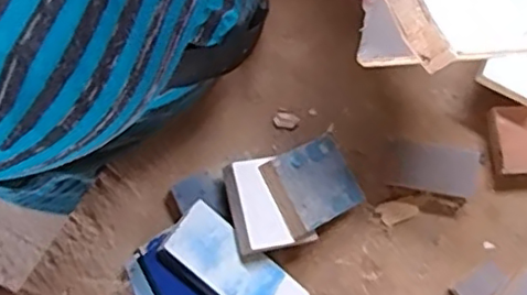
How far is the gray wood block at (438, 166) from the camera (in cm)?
44.1
